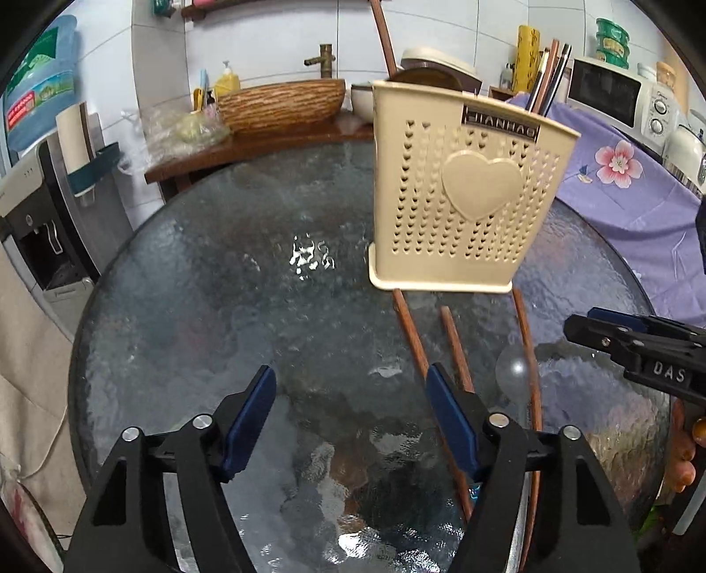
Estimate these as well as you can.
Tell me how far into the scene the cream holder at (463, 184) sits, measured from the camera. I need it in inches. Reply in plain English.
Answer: The cream holder at (463, 184) lies at roughly 5.9 in from the camera.
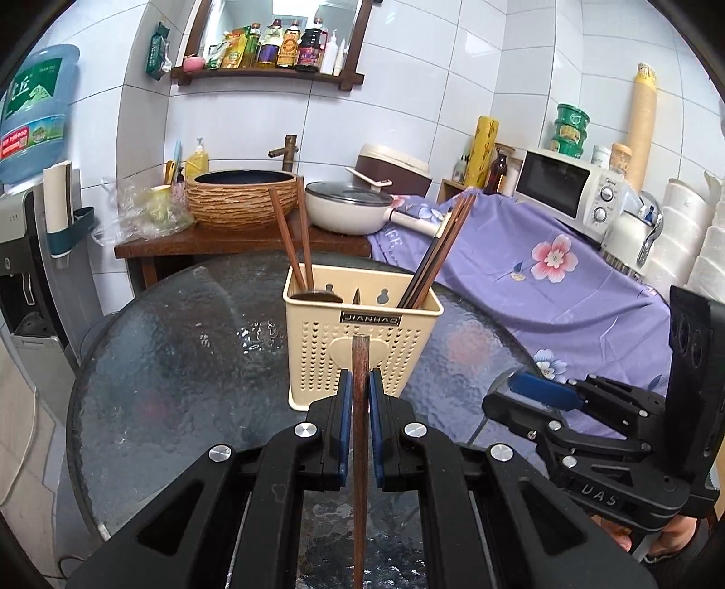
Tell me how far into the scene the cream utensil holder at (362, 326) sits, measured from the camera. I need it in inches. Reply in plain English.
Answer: The cream utensil holder at (362, 326) lies at roughly 9.6 in from the camera.
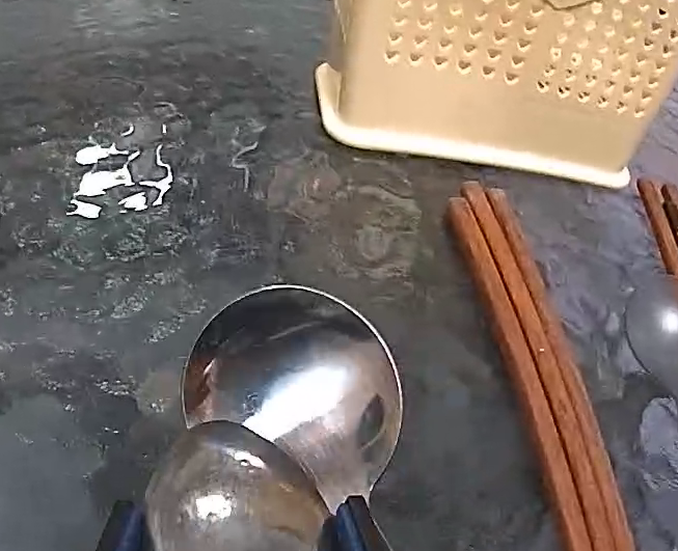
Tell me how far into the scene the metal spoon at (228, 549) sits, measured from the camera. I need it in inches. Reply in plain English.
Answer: The metal spoon at (228, 549) lies at roughly 3.6 in from the camera.
